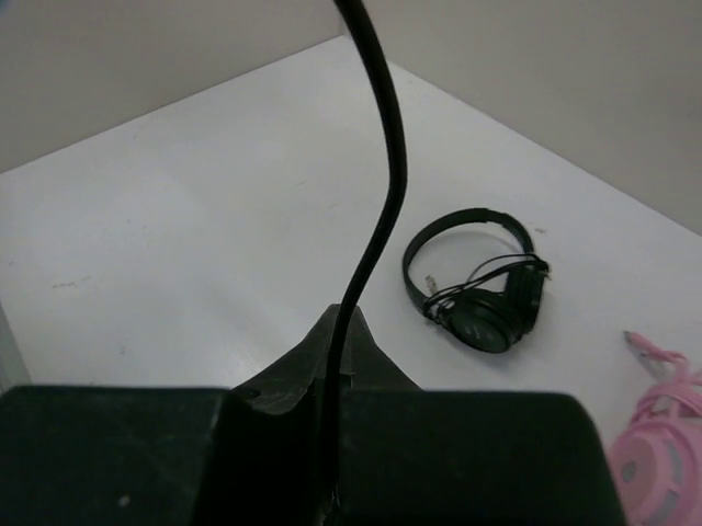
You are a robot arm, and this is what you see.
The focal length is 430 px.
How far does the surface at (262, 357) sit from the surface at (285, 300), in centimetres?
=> ~7 centimetres
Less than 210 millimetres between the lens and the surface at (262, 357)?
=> No.
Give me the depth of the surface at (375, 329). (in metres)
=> 0.45 metres.
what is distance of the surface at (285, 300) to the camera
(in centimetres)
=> Around 48 centimetres.
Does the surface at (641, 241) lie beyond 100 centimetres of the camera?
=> No.
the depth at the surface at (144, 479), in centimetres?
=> 3 centimetres.
